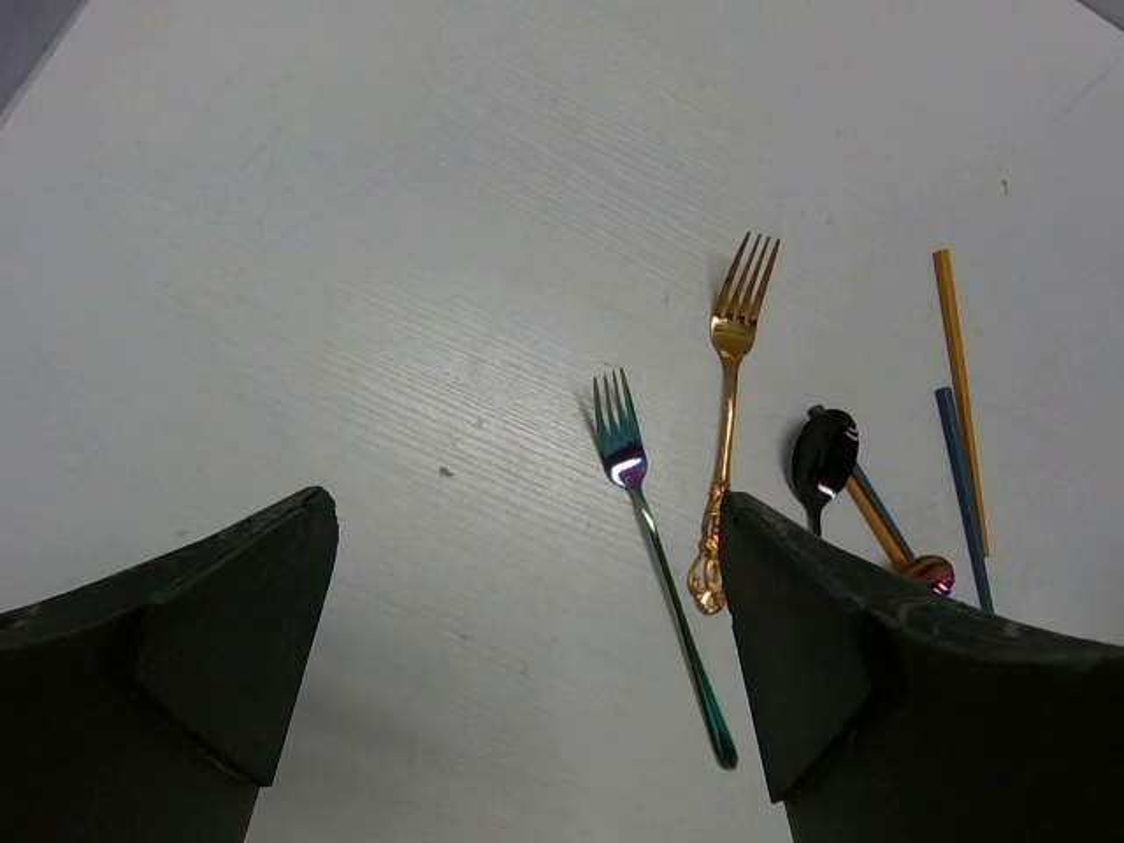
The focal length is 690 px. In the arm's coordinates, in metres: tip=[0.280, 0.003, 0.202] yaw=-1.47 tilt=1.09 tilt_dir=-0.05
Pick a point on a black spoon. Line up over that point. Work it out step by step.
Black spoon: pixel (826, 452)
Where the gripper would land: (432, 532)
Offset right in the image ≈ 0.203 m
Offset up in the image ≈ 0.043 m
Image right, in the arm's axes = (cos(yaw), sin(yaw)) = (cos(-1.47), sin(-1.47)) = (0.101, -0.995)
Image up, in the arm's axes = (-sin(yaw), cos(yaw)) = (0.995, 0.101)
Move = offset right × image right + offset up × image up = 0.203 × (0.101, -0.995) + 0.043 × (0.995, 0.101) = (0.063, -0.198) m
Target = tip + move = (0.280, 0.003) + (0.063, -0.198) = (0.343, -0.195) m
Length of the move = √(0.063² + (-0.198)²) = 0.208 m
Lined up before moving (within 0.02 m)? 0.208 ≥ 0.02, so no
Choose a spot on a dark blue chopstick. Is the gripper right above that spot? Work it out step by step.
Dark blue chopstick: pixel (954, 438)
Where the gripper would land: (432, 532)
Offset right in the image ≈ 0.301 m
Offset up in the image ≈ 0.056 m
Image right, in the arm's axes = (cos(yaw), sin(yaw)) = (cos(-1.47), sin(-1.47)) = (0.101, -0.995)
Image up, in the arm's axes = (-sin(yaw), cos(yaw)) = (0.995, 0.101)
Move = offset right × image right + offset up × image up = 0.301 × (0.101, -0.995) + 0.056 × (0.995, 0.101) = (0.086, -0.294) m
Target = tip + move = (0.280, 0.003) + (0.086, -0.294) = (0.366, -0.291) m
Length of the move = √(0.086² + (-0.294)²) = 0.306 m
Lined up (within 0.02 m)? 0.306 ≥ 0.02, so no
